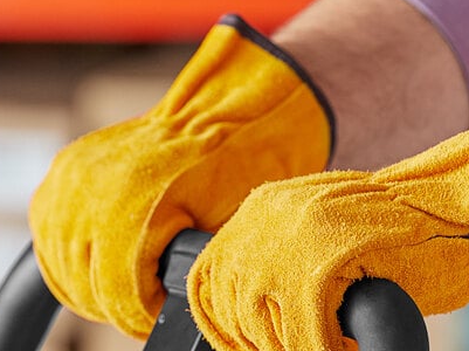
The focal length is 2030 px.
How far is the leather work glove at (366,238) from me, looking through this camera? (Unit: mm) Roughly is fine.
Around 1020 millimeters

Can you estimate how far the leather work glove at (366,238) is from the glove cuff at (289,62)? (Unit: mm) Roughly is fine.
Around 258 millimeters

